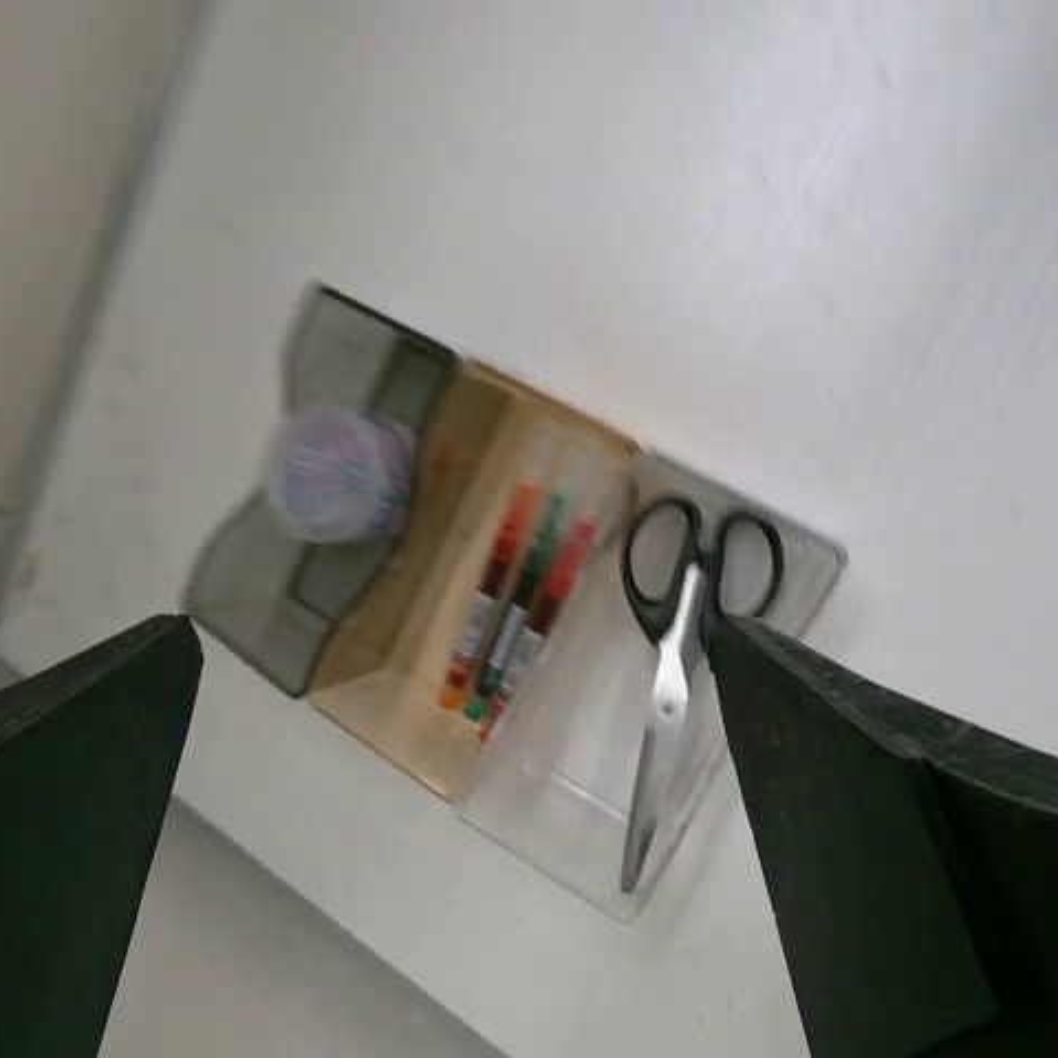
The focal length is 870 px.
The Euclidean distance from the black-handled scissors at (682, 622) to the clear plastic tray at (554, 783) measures 4 in.
